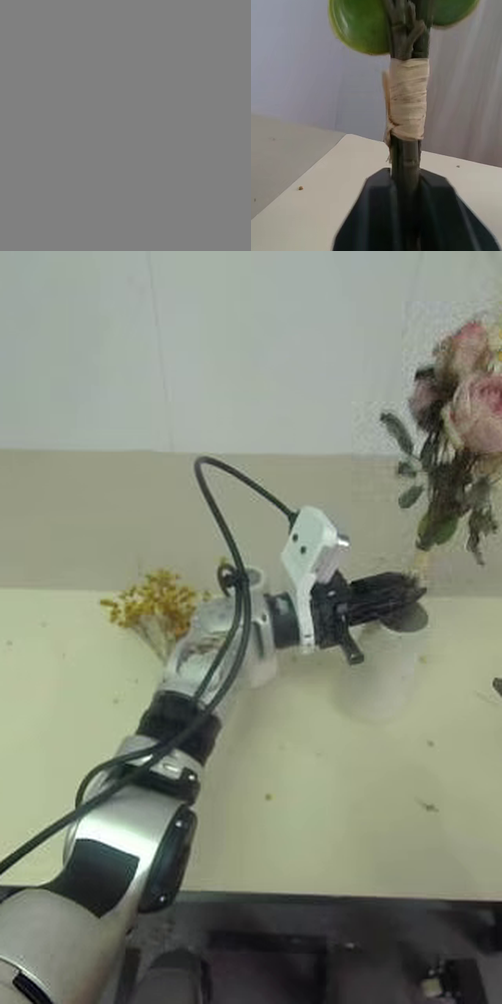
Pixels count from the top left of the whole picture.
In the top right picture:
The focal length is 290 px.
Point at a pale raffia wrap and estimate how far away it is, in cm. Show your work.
Location: (406, 102)
Edge pixels: (406, 61), (406, 140)
Span in the image = 140 - 61 = 79 px
Physical span: about 2.3 cm
Depth = focal length * physical span / span in the image = 290 * 2.3 / 79 = 8.4 cm
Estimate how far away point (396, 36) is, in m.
0.080
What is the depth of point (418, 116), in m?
0.085
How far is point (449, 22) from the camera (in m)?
0.082
